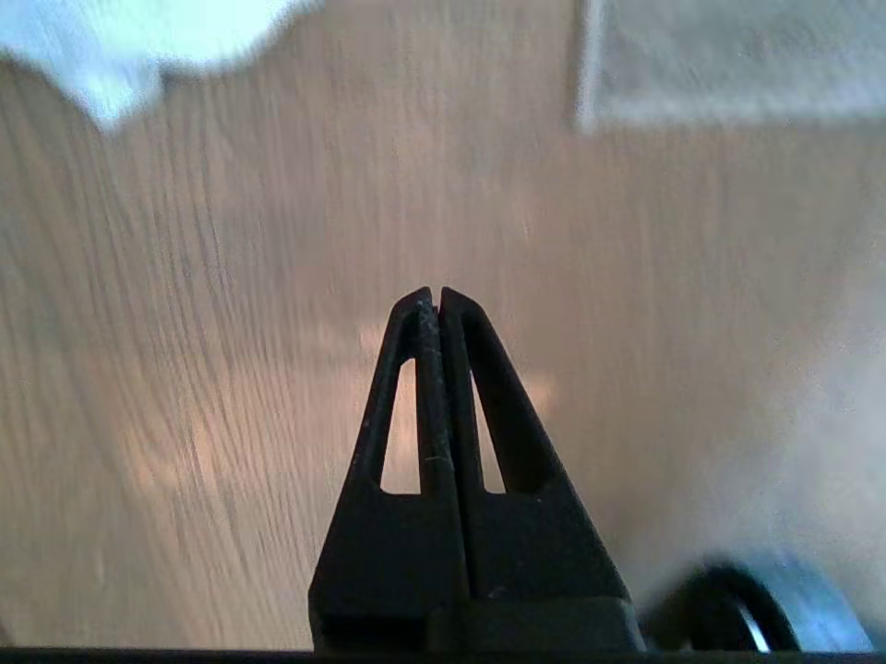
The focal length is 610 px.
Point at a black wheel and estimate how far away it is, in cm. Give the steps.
Position in the image: (759, 605)
Edges: (661, 604), (849, 604)
Apparent span = 849 − 661 = 188 px
Real span ≈ 14.5 cm
Depth = focal length × real span / apparent span = 610 × 14.5 / 188 = 47.0 cm
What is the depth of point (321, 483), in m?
0.416
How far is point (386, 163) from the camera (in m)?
0.301
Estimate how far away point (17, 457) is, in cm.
37.1
